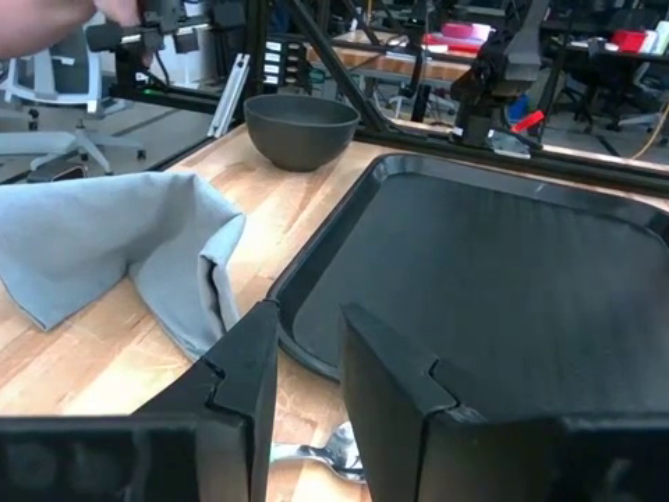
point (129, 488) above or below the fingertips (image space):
Below.
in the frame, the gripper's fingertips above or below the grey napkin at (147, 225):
Below.
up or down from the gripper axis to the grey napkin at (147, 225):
Down.
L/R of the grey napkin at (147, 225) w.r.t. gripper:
Left.
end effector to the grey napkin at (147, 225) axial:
0.21 metres.
